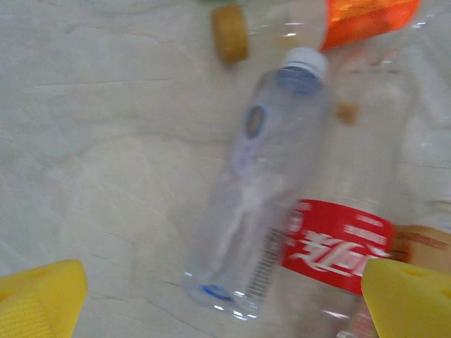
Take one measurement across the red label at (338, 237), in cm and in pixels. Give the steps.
Real size ≈ 4.4 cm
Edges: (324, 281), (349, 208)
Size in pixels = sqrt((349 - 324)^2 + (281 - 208)^2) = 77 px
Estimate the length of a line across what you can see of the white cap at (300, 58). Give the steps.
Real size ≈ 3.0 cm
Edges: (286, 54), (326, 67)
Size in pixels = sqrt((326 - 286)^2 + (67 - 54)^2) = 42 px
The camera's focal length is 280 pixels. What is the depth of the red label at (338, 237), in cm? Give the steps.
Depth = focal length * real size / size in pixels = 280 * 4.4 / 77 = 16.0 cm
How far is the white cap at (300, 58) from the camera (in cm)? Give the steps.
Depth = focal length * real size / size in pixels = 280 * 3.0 / 42 = 20.0 cm
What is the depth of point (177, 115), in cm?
21.8
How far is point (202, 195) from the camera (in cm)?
21.0
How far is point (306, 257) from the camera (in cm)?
16.0
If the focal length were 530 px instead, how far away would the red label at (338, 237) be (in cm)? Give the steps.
Depth = focal length * real size / size in pixels = 530 * 4.4 / 77 = 30.3 cm
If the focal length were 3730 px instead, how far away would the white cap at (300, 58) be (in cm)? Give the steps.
Depth = focal length * real size / size in pixels = 3730 * 3.0 / 42 = 266.4 cm
